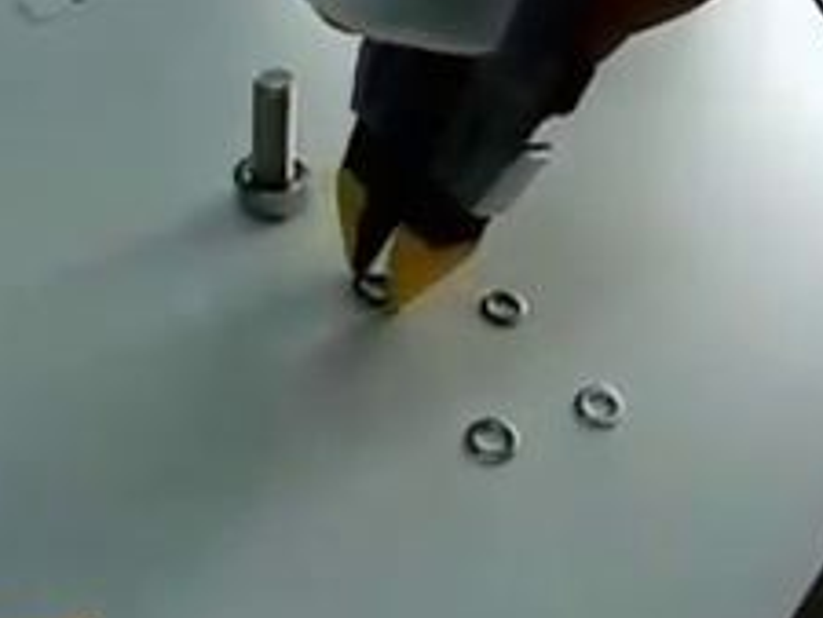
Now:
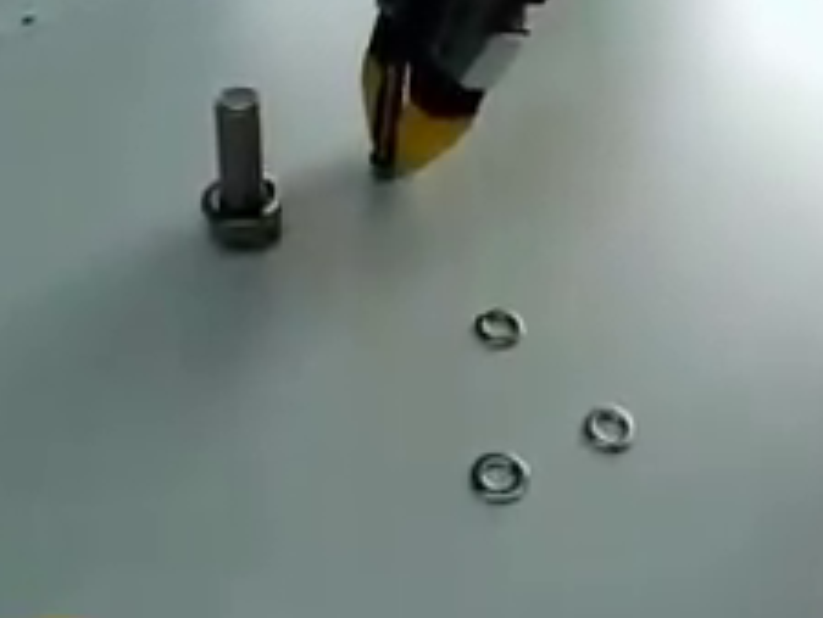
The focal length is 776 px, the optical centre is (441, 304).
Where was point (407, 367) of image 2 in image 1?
[413, 339]
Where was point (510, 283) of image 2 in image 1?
[514, 266]
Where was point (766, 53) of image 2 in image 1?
[781, 78]
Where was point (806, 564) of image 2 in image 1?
[778, 549]
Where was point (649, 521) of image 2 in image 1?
[629, 494]
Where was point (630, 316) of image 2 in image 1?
[627, 309]
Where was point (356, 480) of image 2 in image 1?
[357, 436]
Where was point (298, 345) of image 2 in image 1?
[312, 312]
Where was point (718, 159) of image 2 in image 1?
[725, 173]
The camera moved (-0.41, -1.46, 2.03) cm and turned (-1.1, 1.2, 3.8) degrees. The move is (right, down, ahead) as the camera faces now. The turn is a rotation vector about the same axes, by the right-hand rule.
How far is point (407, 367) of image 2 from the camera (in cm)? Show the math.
Match in image 1: (413, 339)
Lens distortion: small
Without the rotation = (413, 339) rotated by (1.1, -1.2, -3.8) degrees = (399, 326)
Disparity in y = 326 - 367 = -41 px
Pixels from centre = 326 - 304 = 22 px
Depth = (focal length × move down - pixels from centre × move ahead) / disparity = (776 × (-1.46) - 22 × 2.03) / (-41) = (-1132.96 - 44.66) / (-41) = -1177.62 / (-41) = 28.7 cm
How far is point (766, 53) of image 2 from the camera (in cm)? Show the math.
Match in image 1: (781, 78)
Lens distortion: too large to triangulate
Depth ≈ 56.8 cm
